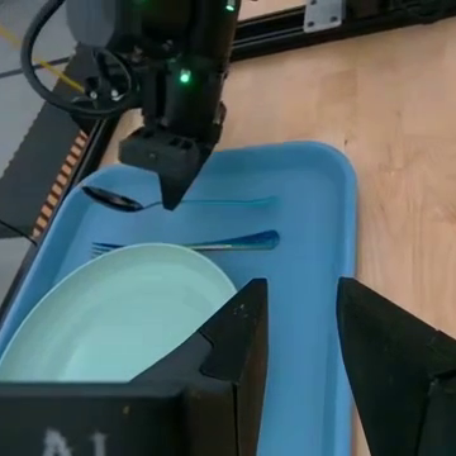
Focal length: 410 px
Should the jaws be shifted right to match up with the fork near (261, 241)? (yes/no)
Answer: no
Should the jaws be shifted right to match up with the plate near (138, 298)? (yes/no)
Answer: no
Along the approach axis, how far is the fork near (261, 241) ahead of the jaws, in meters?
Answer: approximately 0.279 meters
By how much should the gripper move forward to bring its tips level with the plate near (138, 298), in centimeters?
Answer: approximately 26.6 centimeters
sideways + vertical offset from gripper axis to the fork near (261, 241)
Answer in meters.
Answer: left 0.017 meters, then down 0.090 meters
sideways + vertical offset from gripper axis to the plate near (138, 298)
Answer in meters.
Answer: left 0.140 meters, then down 0.147 meters
